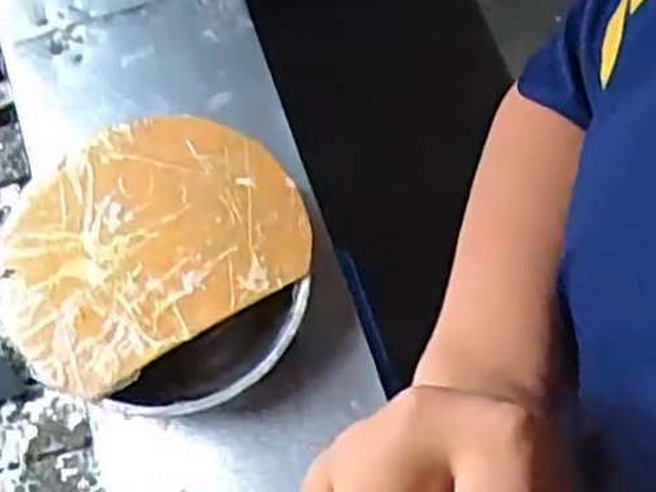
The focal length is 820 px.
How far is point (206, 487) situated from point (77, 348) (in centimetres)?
15.0

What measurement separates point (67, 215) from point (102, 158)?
0.05 m

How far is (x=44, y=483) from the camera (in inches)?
26.70

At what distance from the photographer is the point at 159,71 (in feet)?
2.60

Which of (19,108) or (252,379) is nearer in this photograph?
(252,379)

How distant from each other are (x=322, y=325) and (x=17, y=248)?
10.18 inches

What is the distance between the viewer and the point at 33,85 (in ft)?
2.62

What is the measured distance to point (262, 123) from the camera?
788mm

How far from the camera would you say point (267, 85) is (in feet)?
2.59

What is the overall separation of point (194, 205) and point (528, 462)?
0.49m

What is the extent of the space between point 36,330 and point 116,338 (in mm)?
65

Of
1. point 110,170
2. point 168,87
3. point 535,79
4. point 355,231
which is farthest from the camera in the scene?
point 355,231

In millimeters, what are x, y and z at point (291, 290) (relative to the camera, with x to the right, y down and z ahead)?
(-29, 35, 637)

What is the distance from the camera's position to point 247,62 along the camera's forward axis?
0.80 m

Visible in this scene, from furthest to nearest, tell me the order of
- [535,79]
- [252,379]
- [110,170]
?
[110,170] → [252,379] → [535,79]

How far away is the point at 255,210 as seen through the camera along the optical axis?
657 mm

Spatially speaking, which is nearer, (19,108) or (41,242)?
(41,242)

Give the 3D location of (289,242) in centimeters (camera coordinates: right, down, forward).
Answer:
(-3.0, -0.3, 64.8)

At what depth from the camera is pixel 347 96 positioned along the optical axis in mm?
944

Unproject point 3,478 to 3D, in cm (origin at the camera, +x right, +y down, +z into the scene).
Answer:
(-27.2, 19.5, 68.4)

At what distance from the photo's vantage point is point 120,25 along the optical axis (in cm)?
82.6

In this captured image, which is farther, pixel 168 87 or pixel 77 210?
pixel 168 87

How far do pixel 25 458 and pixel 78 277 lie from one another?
0.553 ft
